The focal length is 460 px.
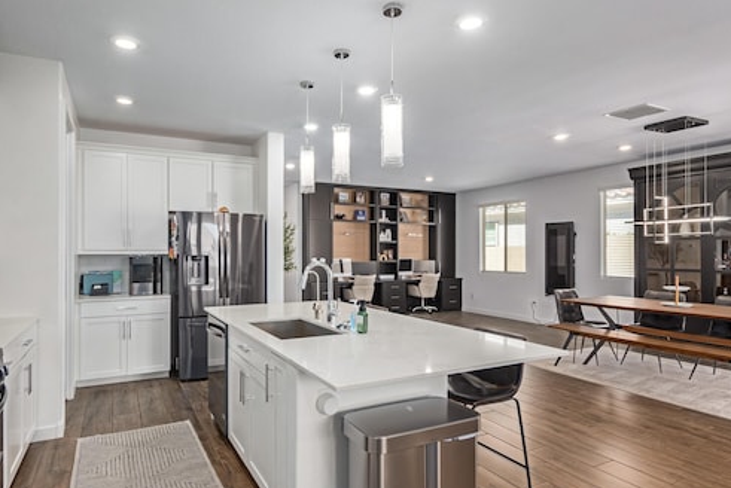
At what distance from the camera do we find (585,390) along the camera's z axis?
15.0 ft

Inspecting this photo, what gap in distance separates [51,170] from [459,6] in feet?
9.50

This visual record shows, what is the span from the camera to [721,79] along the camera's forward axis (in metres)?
3.92

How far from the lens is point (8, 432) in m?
2.22

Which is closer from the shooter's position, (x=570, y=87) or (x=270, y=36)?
(x=270, y=36)

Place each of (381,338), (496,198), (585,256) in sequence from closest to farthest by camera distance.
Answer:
1. (381,338)
2. (585,256)
3. (496,198)

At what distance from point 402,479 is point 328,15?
8.09ft

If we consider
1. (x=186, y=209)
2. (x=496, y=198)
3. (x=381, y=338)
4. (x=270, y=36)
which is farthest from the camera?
(x=496, y=198)

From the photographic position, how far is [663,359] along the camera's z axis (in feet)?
19.9

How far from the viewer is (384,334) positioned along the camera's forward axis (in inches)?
104

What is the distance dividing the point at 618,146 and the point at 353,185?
16.1 ft

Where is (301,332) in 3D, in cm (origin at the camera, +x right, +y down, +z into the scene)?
(-44, 61, 313)

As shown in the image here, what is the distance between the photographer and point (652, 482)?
9.09 ft

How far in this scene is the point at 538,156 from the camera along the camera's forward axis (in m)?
6.96

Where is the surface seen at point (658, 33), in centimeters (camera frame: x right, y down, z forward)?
(182, -132, 309)

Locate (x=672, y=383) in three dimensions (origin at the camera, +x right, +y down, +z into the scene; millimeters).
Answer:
(3067, 1407, 4889)

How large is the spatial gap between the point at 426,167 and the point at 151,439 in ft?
19.0

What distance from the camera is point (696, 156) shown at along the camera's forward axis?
6.58 m

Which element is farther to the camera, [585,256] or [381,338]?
[585,256]

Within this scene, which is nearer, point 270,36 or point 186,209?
point 270,36

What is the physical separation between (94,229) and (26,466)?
97.7 inches

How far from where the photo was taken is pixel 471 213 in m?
10.6

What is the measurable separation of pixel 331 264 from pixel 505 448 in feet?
21.2
